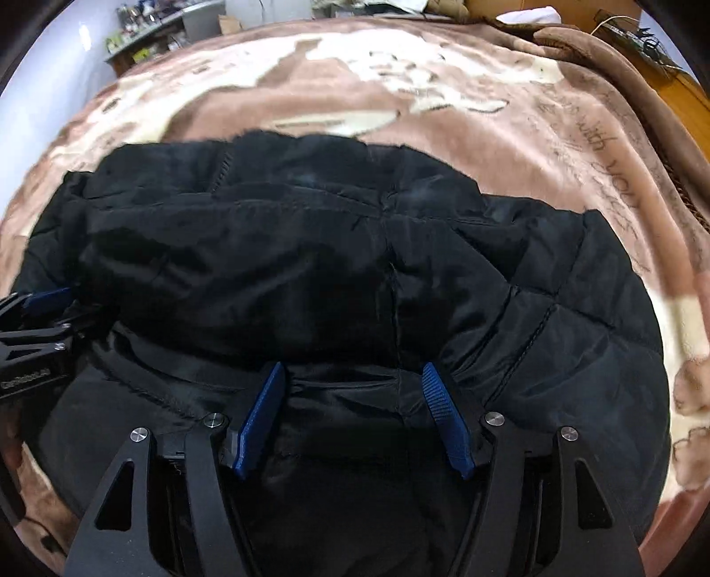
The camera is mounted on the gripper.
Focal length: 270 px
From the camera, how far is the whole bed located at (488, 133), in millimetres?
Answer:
about 215mm
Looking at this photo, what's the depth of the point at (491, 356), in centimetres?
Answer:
about 10.7cm
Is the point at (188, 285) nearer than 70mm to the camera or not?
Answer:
nope
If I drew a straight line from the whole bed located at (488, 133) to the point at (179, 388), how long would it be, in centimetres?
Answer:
about 32.3cm
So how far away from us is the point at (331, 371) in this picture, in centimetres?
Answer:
about 11.3cm
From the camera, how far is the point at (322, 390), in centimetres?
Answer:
about 11.2cm
